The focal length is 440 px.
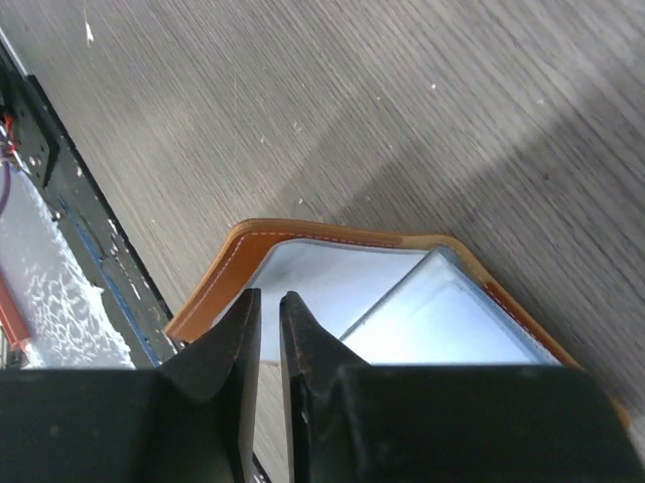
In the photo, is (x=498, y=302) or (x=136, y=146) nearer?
(x=498, y=302)

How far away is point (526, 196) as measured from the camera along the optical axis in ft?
0.47

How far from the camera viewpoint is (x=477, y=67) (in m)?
0.14

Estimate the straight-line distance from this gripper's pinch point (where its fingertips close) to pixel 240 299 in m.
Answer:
0.02

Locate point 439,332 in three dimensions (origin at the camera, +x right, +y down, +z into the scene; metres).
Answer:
(0.044, 0.034, 0.168)

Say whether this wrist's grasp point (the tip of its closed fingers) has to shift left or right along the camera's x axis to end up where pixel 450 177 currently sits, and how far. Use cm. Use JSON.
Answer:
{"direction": "right", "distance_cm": 6.2}

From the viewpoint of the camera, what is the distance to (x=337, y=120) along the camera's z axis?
0.18 m

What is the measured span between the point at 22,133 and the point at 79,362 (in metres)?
0.29

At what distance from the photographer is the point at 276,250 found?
0.426ft

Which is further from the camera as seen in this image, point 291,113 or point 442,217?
point 291,113

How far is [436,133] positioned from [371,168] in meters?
0.03

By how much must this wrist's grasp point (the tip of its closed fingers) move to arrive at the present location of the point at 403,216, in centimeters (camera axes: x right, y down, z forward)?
(4.9, -2.9, 2.4)

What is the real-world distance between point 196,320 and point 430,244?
0.09 meters

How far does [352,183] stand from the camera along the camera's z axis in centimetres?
18.1

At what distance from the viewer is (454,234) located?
0.530 ft

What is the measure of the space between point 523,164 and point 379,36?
0.213ft

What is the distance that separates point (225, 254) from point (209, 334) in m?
0.03

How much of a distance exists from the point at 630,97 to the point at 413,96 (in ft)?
0.20

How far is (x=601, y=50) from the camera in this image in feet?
0.40

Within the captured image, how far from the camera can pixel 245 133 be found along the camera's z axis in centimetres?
21.1

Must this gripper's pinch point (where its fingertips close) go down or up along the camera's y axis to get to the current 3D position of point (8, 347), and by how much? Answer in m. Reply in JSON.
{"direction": "down", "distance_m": 0.171}

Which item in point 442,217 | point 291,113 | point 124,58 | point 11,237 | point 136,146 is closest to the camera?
point 442,217

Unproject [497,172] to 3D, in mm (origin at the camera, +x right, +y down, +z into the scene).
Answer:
(55, -22, 145)

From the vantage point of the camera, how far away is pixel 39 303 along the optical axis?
0.55 metres

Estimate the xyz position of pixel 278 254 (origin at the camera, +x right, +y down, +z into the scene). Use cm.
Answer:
(-1.3, 0.4, 13.2)

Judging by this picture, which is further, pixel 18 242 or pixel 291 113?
pixel 18 242

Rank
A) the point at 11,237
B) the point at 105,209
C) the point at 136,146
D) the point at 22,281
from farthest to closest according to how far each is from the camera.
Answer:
1. the point at 22,281
2. the point at 11,237
3. the point at 105,209
4. the point at 136,146
